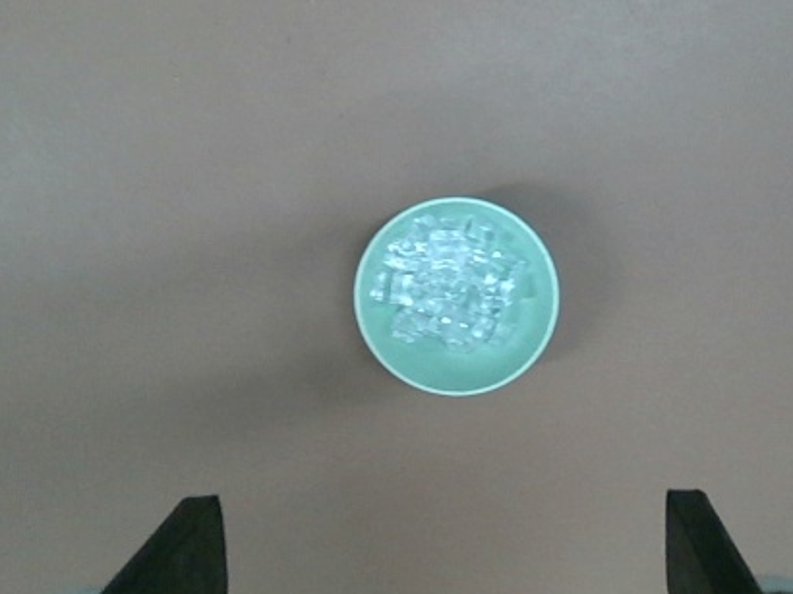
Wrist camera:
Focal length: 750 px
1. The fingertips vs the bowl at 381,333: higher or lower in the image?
Lower
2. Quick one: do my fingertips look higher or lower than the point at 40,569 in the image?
Higher
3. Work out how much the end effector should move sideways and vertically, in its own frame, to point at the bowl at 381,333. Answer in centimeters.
Left 6.4cm, down 5.0cm
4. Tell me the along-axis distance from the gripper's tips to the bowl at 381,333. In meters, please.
Roughly 0.348m
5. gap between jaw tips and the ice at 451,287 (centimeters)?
Roughly 35.7cm
